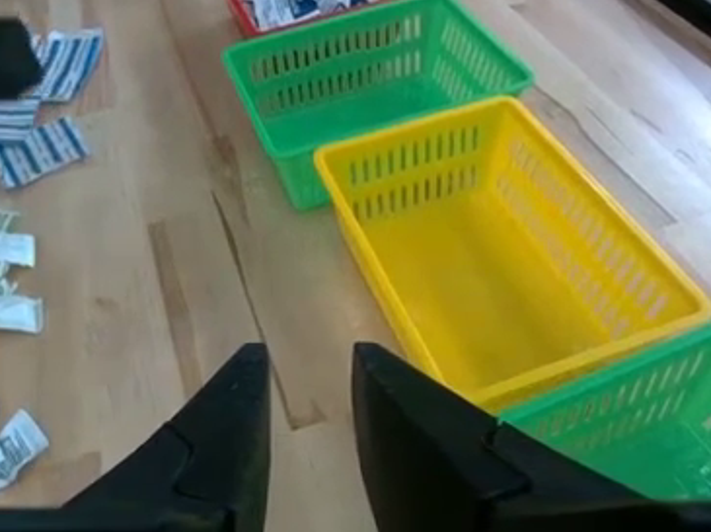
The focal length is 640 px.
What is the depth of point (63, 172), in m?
0.423
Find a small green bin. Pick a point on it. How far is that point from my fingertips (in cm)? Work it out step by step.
Where the fingertips would meet: at (325, 377), depth ≈ 10.9 cm
Small green bin: at (394, 61), depth ≈ 42.5 cm
Forward = object depth - fingertip depth = 42.5 - 10.9 = 31.6 cm
Right of the fingertips ≈ 7.7 cm
Down from the fingertips ≈ -15.8 cm
Distance = sqrt(forward^2 + right^2 + down^2) = sqrt(31.6^2 + 7.7^2 + (-15.8)^2) = 36.2 cm
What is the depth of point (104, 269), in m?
0.365
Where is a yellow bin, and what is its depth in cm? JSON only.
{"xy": [524, 281], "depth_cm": 32.3}
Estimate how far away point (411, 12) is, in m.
0.406
